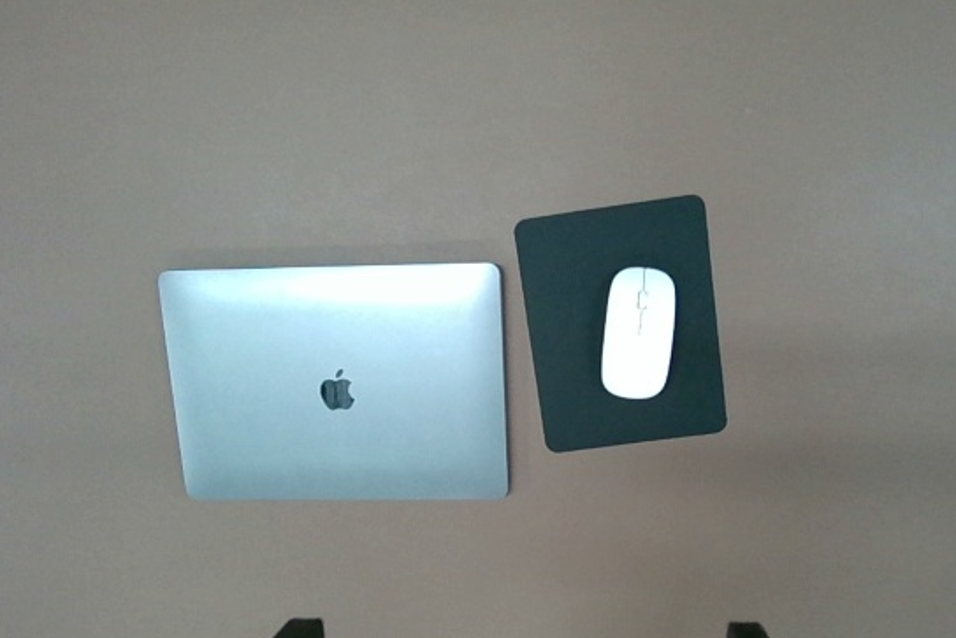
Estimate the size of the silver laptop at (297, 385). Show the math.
True span ≈ 30.4 cm
Edges: (172, 389), (502, 380)
Span in the image = √((502 - 172)² + (389 - 380)²) = 330 px
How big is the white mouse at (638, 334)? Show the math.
True span ≈ 10.9 cm
Edges: (632, 397), (645, 267)
Span in the image = √((645 - 632)² + (397 - 267)²) = 131 px
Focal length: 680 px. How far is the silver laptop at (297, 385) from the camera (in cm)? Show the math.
Depth = focal length × true span / span in the image = 680 × 30.4 / 330 = 62.6 cm
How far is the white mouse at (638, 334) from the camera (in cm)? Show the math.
Depth = focal length × true span / span in the image = 680 × 10.9 / 131 = 56.6 cm
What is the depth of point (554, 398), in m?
0.613
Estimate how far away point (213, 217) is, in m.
0.592
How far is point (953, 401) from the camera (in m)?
0.602
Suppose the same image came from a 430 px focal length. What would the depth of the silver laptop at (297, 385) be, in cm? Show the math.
Depth = focal length × true span / span in the image = 430 × 30.4 / 330 = 39.6 cm
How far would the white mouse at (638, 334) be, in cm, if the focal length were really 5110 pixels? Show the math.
Depth = focal length × true span / span in the image = 5110 × 10.9 / 131 = 425.2 cm
